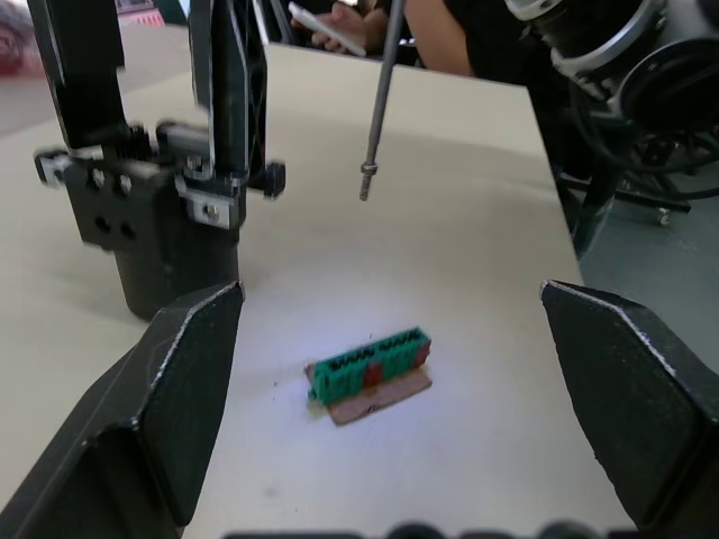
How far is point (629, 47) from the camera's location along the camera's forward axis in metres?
0.25

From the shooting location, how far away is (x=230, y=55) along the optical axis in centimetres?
12.7

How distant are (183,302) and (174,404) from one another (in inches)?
0.84

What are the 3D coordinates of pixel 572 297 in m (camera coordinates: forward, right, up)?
(0.090, 0.044, -0.006)

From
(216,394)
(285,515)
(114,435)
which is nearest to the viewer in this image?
(114,435)

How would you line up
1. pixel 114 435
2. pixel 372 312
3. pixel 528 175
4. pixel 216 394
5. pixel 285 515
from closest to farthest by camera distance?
1. pixel 114 435
2. pixel 216 394
3. pixel 285 515
4. pixel 372 312
5. pixel 528 175

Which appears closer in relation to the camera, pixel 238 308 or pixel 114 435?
pixel 114 435

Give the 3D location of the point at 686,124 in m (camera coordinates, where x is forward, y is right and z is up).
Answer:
(0.263, 0.199, 0.086)

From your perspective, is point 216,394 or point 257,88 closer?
point 216,394

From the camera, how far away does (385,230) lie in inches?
10.38

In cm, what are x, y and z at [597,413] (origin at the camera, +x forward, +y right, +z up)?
(7.8, 4.3, -2.6)

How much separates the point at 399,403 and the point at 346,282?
7.1 centimetres

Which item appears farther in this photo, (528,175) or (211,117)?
(528,175)

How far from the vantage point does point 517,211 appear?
0.31 m

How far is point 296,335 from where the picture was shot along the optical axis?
18.4 cm

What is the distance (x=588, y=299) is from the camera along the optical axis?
0.274 feet

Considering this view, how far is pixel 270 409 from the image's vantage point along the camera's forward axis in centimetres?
15.6

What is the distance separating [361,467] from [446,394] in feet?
0.15

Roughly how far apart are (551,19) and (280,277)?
0.703 ft

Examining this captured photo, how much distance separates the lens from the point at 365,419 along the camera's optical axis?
15.8 centimetres

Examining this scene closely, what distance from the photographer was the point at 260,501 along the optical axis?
13.1 centimetres

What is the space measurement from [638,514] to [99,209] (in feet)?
0.53

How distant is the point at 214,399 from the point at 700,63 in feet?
1.00
